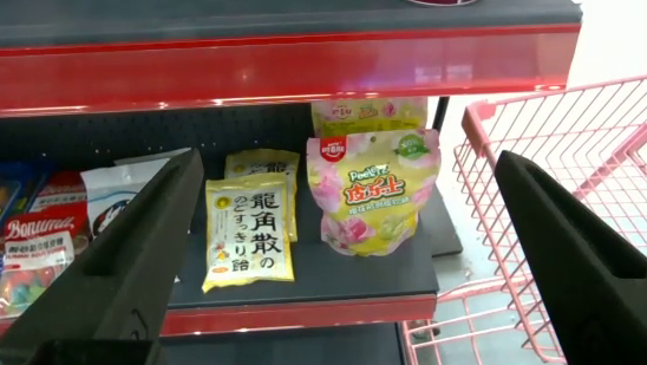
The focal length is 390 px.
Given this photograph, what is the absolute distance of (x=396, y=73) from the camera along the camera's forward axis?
0.23 meters

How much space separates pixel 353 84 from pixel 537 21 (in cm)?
11.2

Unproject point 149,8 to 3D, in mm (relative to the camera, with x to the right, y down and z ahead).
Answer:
(-106, -106, 230)

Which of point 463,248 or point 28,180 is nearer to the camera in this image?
point 28,180

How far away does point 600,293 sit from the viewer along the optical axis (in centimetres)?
8.0

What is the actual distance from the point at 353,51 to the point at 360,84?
0.02 meters

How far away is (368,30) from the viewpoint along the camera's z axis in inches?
8.75

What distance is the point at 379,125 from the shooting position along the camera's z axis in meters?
0.56

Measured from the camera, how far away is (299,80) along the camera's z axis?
0.752 feet

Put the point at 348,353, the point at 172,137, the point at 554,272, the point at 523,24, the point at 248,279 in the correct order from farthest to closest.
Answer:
the point at 348,353 > the point at 172,137 > the point at 248,279 > the point at 523,24 > the point at 554,272

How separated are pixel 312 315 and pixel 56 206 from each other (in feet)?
1.45

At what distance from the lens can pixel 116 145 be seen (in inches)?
26.91

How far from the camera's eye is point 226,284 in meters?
0.55

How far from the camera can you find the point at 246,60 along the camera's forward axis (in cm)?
22.3

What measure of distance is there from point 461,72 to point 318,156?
0.27 meters

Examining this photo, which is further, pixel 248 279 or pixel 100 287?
pixel 248 279

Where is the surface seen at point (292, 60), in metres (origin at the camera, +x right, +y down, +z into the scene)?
(-0.018, -0.071, 0.225)
